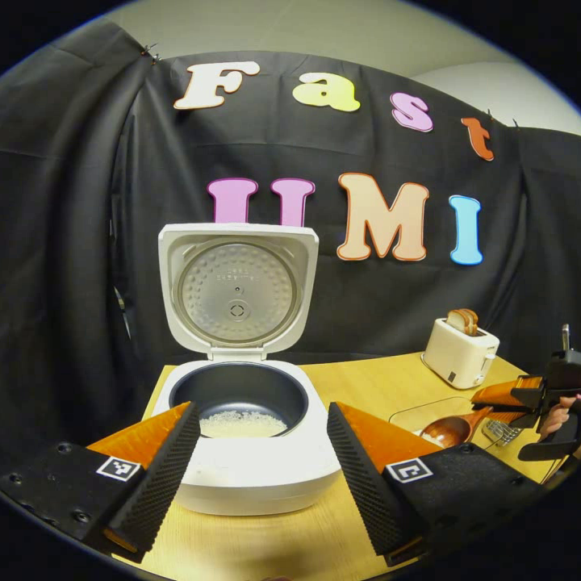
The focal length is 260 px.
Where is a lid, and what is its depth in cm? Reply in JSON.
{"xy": [236, 267], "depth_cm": 36.6}
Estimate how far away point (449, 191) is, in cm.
65.5
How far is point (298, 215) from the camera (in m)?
0.685
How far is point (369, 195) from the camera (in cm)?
66.1
